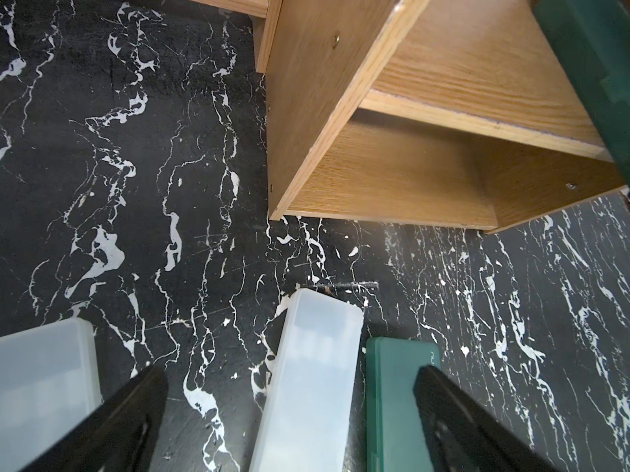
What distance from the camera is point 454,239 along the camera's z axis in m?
0.371

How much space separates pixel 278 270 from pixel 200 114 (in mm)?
185

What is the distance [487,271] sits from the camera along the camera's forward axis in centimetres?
37.4

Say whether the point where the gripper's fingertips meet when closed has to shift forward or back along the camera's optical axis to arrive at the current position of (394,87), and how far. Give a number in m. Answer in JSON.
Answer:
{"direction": "forward", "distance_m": 0.041}

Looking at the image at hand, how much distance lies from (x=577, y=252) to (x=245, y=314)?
53.3 cm

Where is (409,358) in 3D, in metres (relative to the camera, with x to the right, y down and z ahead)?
(0.089, 0.110, 0.265)

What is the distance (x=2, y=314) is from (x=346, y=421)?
27.7cm

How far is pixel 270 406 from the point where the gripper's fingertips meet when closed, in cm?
14.6

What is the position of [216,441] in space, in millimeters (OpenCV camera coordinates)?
(-79, 154, 207)

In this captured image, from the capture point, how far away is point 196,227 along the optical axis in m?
0.248

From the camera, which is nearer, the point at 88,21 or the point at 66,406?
the point at 66,406

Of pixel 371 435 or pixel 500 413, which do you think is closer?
pixel 371 435

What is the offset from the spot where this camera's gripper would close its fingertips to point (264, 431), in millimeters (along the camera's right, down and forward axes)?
(-32, 97, 114)

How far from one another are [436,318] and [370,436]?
5.56 inches

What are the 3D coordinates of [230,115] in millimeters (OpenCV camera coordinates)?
(-99, -132, 298)

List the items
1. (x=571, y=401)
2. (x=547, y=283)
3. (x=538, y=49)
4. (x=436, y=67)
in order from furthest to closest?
(x=547, y=283) → (x=571, y=401) → (x=538, y=49) → (x=436, y=67)

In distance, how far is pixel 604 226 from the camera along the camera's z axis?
512 millimetres

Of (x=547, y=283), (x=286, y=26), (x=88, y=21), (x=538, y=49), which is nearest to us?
(x=538, y=49)

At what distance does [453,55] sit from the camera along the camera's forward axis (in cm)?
16.8

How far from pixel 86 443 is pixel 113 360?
0.179 m

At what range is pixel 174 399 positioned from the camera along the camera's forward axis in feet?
0.670

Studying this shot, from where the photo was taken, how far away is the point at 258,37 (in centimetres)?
31.7

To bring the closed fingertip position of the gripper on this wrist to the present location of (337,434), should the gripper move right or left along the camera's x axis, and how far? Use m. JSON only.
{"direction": "right", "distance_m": 0.026}

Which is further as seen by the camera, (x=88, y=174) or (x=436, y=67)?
(x=88, y=174)

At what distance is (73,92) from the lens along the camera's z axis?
23.8cm

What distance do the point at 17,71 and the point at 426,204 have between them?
17.74 inches

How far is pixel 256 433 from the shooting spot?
0.725 ft
